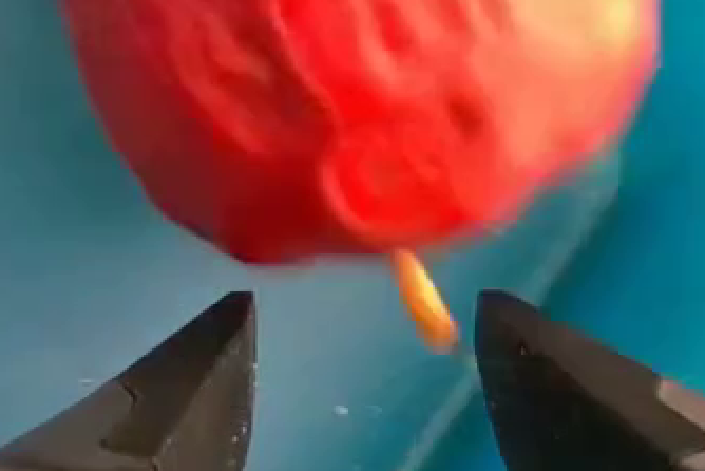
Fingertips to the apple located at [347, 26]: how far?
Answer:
Roughly 5.5 cm.
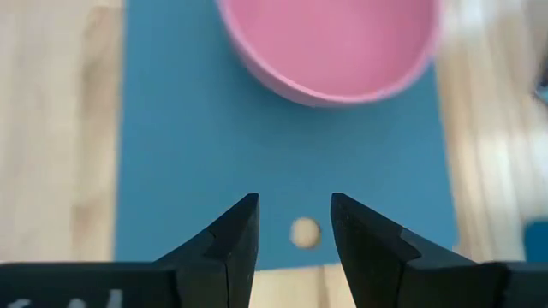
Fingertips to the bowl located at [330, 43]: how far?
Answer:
Roughly 17.4 cm.
